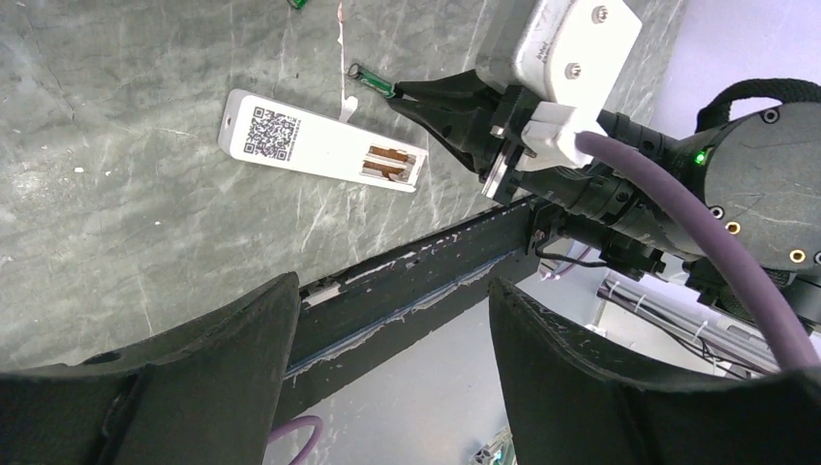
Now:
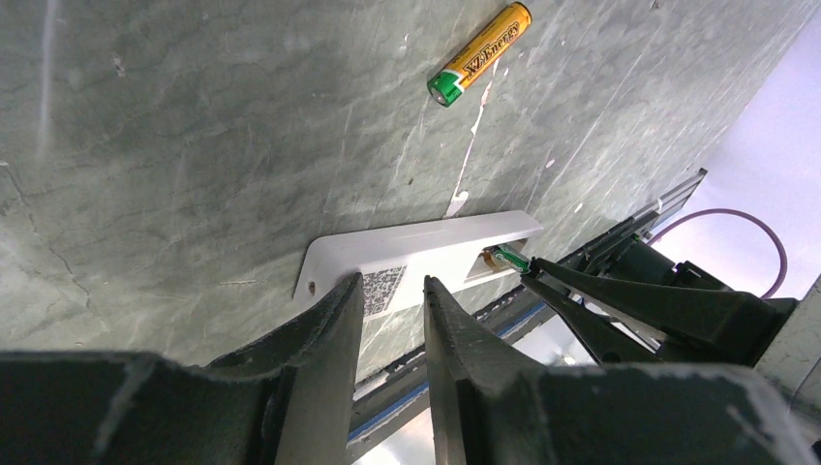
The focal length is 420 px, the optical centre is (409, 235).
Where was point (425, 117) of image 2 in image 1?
[292, 23]
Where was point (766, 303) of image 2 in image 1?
moved
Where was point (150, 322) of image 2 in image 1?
[115, 148]
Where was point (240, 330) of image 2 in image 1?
[184, 179]
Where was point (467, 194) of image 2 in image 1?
[355, 99]
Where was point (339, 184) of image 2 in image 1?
[237, 65]
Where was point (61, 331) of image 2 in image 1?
[57, 135]
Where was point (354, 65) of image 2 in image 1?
out of view
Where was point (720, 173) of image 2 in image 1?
hidden
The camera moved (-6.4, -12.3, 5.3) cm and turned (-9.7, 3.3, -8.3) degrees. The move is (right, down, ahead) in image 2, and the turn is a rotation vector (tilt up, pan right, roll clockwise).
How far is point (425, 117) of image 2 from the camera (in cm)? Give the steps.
Same point in image 1: (292, 23)
Lens distortion: small
Corrected for the turn = (292, 23) rotated by (9.7, -3.3, 8.3) degrees = (292, -100)
Parallax in y = -100 - 117 = -217 px
Pixels from centre = -100 - 235 = -335 px
Depth = (focal length × move down - pixels from centre × move ahead) / parallax = (420 × (-12.3) - (-335) × 5.3) / (-217) = (-5166 - (-1775.5)) / (-217) = -3390.5 / (-217) = 15.6 cm
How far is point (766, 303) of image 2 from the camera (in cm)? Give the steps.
Same point in image 1: it moved, so can't triangulate
Depth ≈ 13.8 cm
